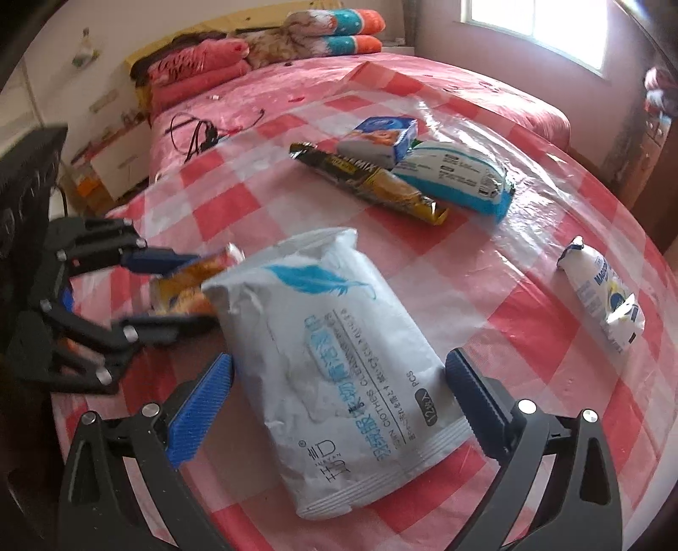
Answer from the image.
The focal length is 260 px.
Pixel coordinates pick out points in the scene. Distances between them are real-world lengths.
From the point at (347, 361) to the point at (469, 487) it is 91mm.
In the real scene, the point at (206, 78) and the point at (395, 80) are separated by 1425mm, point to point.
The depth of the point at (206, 78) is 1042mm.
